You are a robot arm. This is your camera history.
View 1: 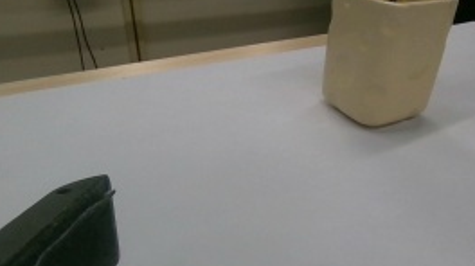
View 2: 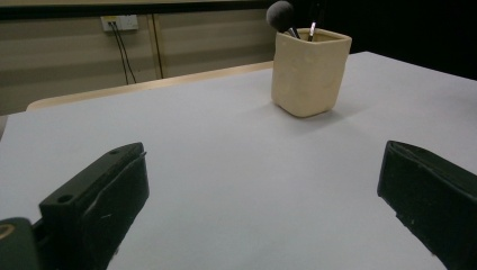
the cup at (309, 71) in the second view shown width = 0.095 m
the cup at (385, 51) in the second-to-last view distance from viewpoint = 0.304 m
